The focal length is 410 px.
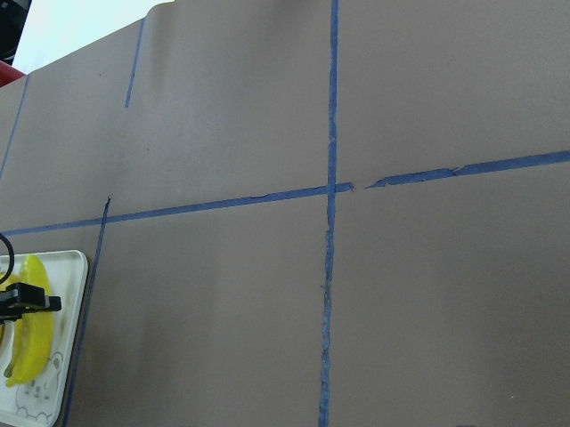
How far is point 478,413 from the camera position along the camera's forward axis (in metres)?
0.331

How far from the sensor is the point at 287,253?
46.7 cm

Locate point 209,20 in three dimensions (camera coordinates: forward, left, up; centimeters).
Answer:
(67.0, 12.4, 31.3)

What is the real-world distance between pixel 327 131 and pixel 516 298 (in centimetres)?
26.4

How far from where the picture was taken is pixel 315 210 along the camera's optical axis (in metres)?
0.464

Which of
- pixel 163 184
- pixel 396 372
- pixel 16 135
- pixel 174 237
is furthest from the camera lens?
pixel 16 135

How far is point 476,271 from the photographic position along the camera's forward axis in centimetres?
36.2

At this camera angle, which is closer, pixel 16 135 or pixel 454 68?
pixel 454 68

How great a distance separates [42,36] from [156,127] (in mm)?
867

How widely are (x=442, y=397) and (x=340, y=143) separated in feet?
0.903

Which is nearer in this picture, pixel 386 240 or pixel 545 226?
pixel 545 226

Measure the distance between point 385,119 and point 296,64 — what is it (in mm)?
162

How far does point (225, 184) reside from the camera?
1.792 feet

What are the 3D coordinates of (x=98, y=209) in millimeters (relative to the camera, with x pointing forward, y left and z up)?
(680, 310, 4)

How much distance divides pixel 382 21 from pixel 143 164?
0.405 meters

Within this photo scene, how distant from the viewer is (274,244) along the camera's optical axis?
0.480 metres

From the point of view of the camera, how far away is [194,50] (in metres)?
0.668

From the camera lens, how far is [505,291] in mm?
346

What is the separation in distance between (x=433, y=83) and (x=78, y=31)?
1044mm

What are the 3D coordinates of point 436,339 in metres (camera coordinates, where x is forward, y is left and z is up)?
(0.363, -0.133, -0.112)

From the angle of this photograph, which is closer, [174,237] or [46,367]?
[174,237]

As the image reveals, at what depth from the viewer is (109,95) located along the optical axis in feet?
2.507

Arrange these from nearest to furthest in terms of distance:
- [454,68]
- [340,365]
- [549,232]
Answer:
1. [549,232]
2. [340,365]
3. [454,68]
